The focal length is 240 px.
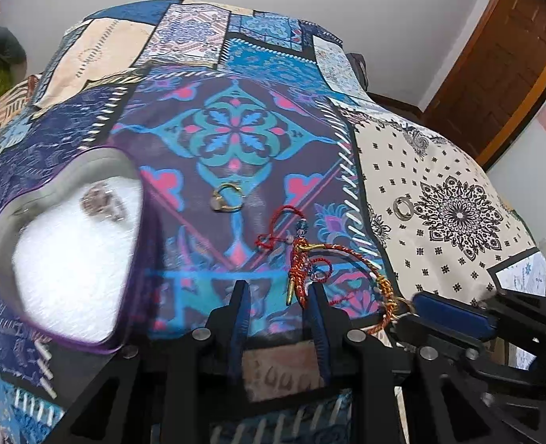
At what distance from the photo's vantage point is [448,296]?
0.149 metres

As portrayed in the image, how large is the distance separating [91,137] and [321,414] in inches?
8.84

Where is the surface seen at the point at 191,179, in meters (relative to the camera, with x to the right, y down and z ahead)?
(-0.051, -0.027, 0.146)

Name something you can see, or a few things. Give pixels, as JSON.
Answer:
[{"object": "gemstone ring", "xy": [98, 205]}, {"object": "gold ring", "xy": [226, 201]}, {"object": "silver ring", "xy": [403, 208]}, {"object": "wooden door", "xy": [493, 73]}]

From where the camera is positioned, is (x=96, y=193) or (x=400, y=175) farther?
(x=400, y=175)

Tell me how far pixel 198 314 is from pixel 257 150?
113mm

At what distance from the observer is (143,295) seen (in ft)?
0.300

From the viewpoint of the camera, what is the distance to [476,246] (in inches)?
6.33

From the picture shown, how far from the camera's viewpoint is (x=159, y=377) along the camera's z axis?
0.060 meters

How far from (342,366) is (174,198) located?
124mm

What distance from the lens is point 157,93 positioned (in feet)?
0.558

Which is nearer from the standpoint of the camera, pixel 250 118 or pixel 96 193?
pixel 96 193

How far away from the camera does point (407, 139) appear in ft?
0.795

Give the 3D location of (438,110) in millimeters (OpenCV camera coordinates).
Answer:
(1365, -945, 1517)

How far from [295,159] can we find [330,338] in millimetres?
128

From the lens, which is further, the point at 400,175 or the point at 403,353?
the point at 400,175

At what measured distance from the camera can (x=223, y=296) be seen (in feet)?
0.376

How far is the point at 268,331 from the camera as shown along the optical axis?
112 millimetres
